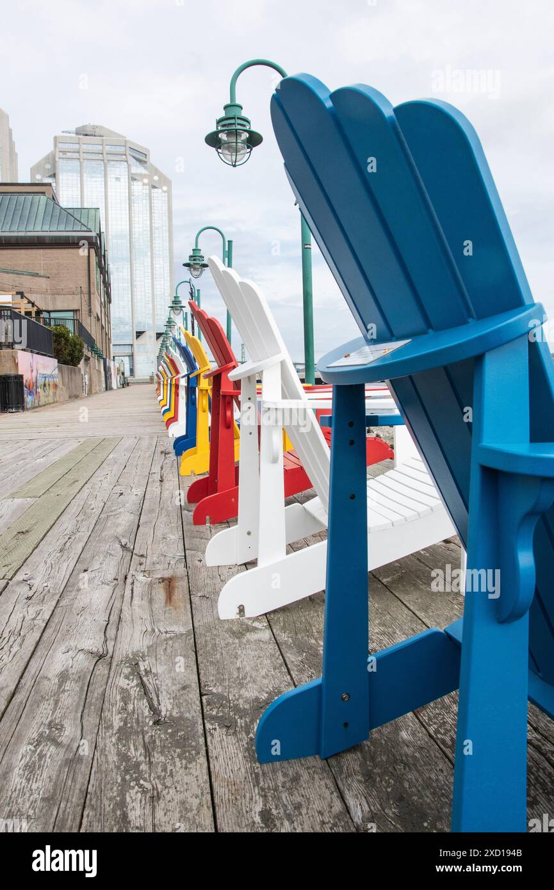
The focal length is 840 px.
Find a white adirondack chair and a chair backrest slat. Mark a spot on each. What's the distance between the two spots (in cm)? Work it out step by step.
White adirondack chair: at (262, 478), depth ≈ 209.5 cm
Chair backrest slat: at (269, 347), depth ≈ 214.9 cm
Gap across the image ≈ 33.3 cm
Depth gap = 214.9 − 209.5 = 5.4 cm
Total distance = √(gap across the image² + depth gap²) = √(33.3² + 5.4²) = 33.7 cm
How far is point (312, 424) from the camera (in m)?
2.089
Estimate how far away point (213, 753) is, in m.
1.469
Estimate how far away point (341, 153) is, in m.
1.183
